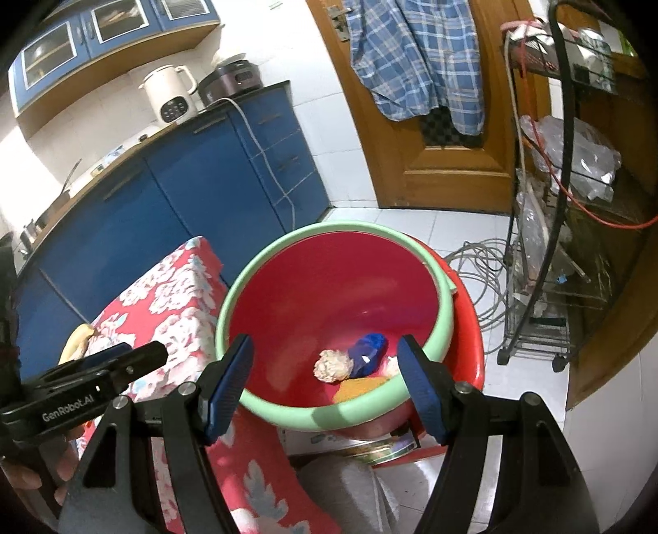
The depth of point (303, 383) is 39cm.
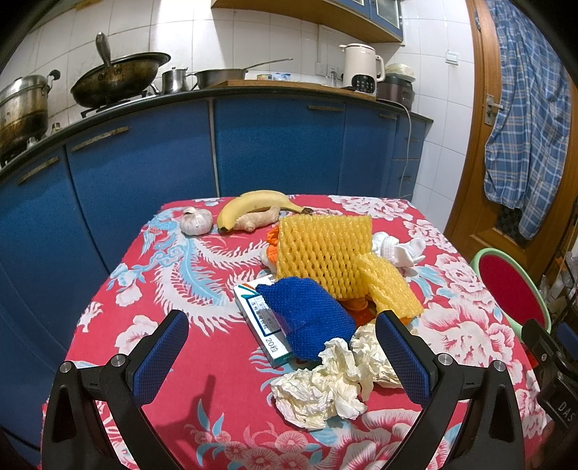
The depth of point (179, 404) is 13cm.
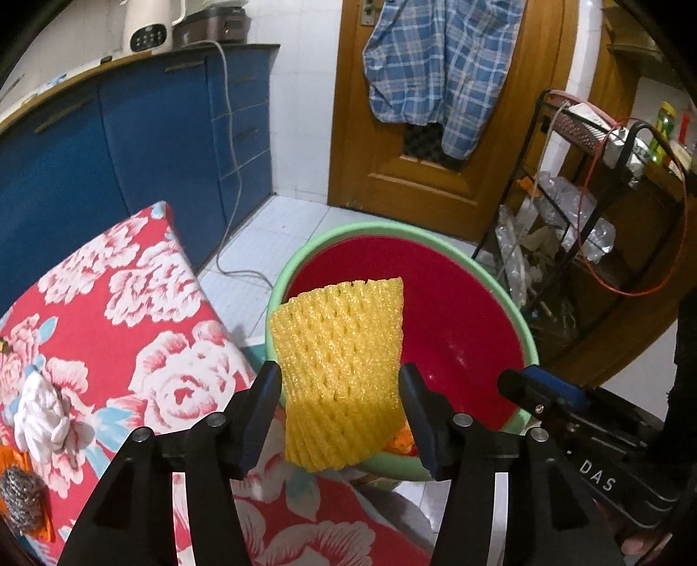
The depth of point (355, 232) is 27cm.
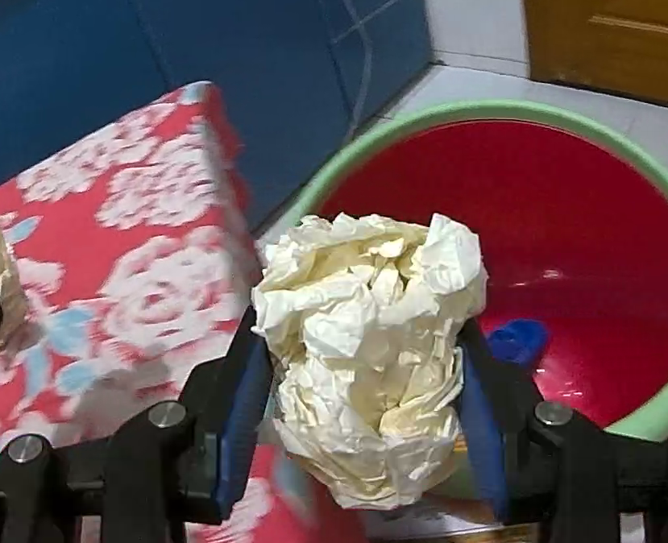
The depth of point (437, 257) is 10cm.
